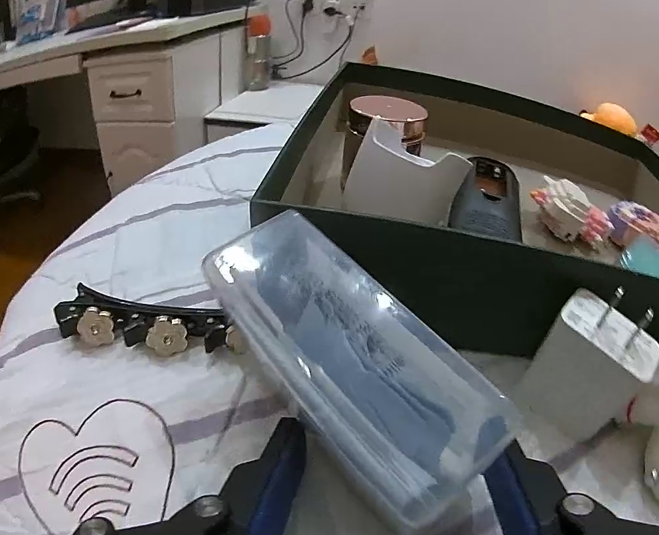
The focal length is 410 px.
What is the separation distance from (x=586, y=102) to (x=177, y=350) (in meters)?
1.451

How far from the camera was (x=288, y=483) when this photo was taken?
0.308 ft

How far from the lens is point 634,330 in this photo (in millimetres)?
108

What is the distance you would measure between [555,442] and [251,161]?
240mm

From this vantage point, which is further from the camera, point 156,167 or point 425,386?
point 156,167

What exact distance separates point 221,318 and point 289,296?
60 millimetres

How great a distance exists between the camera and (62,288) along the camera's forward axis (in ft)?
0.552

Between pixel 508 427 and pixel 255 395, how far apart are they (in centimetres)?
8.8

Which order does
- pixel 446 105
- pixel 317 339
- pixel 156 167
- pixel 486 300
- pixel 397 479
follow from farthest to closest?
pixel 156 167, pixel 446 105, pixel 486 300, pixel 317 339, pixel 397 479

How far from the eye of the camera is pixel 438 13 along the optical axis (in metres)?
1.095

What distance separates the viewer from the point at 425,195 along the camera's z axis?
17.9 cm

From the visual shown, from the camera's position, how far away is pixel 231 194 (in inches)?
9.24

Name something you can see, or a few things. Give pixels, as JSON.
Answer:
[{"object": "clear case", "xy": [360, 360]}]

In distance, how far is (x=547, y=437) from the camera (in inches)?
5.05

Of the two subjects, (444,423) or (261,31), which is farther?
(261,31)

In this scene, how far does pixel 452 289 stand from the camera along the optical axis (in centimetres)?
13.9

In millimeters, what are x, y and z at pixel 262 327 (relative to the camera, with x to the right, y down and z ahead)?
(-16, 14, 97)

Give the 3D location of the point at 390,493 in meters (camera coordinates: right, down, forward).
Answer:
(0.011, 0.045, 0.072)
